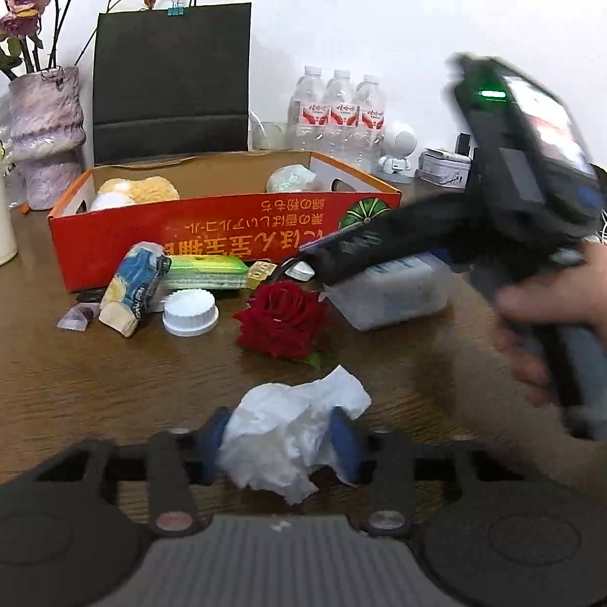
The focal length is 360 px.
Compared with the red rose, the crumpled white tissue is, in distance from the camera, closer.
For the red rose versus the crumpled white tissue in the camera frame, the vertical direction is up.
